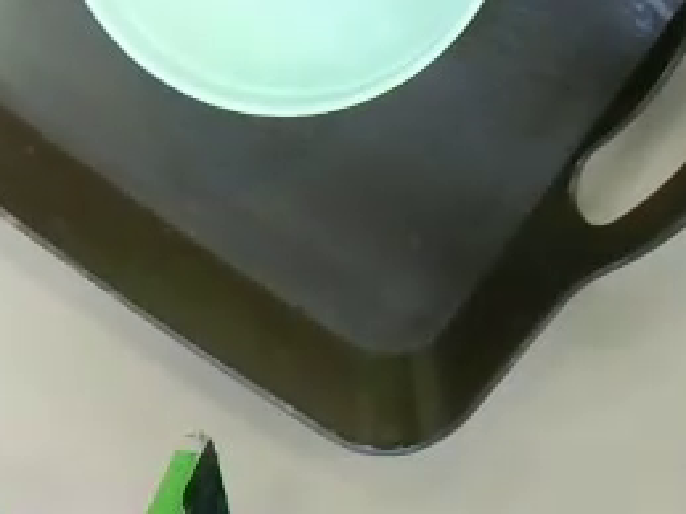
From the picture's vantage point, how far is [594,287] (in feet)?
0.94

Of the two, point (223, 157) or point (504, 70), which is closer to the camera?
point (504, 70)

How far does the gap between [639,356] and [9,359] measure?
231 mm

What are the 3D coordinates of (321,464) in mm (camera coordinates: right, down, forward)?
(-8, 74, 338)

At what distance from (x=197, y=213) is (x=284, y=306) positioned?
0.134 feet

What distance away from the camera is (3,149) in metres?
0.30

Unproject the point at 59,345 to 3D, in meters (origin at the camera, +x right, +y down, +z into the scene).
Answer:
(-0.105, 0.033, 0.347)

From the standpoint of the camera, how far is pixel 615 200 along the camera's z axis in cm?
26.6

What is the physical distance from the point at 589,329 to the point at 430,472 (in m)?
0.08

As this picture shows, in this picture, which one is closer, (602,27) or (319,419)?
(602,27)

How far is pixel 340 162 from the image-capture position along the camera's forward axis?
0.29 metres

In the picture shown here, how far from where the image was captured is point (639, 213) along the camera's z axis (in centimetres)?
24.6

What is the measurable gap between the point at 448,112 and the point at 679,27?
7.0 centimetres

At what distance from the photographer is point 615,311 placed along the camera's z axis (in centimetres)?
28.9

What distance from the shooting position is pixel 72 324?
0.34 m

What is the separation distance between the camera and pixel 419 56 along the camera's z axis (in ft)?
0.71

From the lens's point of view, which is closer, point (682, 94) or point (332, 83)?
point (332, 83)

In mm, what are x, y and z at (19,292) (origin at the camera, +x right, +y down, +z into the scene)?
(-119, 14, 343)

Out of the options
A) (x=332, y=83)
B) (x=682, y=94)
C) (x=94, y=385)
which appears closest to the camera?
(x=332, y=83)

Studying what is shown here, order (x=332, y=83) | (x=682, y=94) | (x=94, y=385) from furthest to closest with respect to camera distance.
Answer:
(x=94, y=385)
(x=682, y=94)
(x=332, y=83)

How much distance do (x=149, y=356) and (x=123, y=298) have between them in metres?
0.05

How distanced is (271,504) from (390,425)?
0.08m

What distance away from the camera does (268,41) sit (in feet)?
0.74
